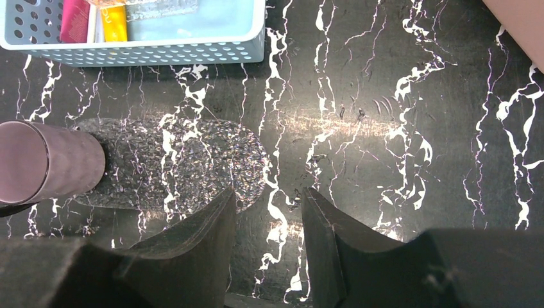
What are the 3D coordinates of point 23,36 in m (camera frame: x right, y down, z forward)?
(-0.284, -0.138, 0.314)

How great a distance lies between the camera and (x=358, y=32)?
32.3 centimetres

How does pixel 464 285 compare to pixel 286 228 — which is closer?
pixel 464 285

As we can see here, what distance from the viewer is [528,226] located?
0.956ft

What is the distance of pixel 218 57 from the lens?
318 millimetres

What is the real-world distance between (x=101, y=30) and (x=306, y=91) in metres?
0.28

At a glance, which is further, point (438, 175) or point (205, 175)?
point (205, 175)

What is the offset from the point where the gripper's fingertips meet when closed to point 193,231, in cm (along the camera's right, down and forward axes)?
(-1.7, 0.6, -6.2)

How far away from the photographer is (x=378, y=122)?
0.32 metres

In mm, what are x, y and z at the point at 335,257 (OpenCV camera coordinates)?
(16, 25, 69)

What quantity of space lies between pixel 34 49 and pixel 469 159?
0.49 meters

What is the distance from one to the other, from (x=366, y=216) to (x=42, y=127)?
1.199ft

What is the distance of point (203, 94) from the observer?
0.35 m

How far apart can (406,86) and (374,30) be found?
0.07 m

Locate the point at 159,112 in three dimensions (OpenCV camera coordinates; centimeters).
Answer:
(-14.7, -5.7, 35.9)

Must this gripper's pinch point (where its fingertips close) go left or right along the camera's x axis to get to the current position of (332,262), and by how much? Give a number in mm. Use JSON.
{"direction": "right", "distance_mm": 23}

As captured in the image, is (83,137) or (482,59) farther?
(83,137)

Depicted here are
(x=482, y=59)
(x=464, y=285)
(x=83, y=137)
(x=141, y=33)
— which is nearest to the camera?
(x=464, y=285)

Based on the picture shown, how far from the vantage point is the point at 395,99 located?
315 mm

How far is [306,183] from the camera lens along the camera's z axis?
0.33 meters

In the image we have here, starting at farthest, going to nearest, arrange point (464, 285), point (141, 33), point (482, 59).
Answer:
1. point (141, 33)
2. point (482, 59)
3. point (464, 285)

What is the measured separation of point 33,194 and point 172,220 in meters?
0.14

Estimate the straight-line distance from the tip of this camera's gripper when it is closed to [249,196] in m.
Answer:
0.19

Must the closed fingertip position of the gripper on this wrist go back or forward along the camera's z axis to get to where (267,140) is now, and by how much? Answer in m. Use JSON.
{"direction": "forward", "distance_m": 0.187}

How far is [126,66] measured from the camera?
14.51 inches

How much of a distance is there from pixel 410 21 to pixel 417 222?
0.23 meters

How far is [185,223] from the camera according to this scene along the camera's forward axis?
0.311 feet
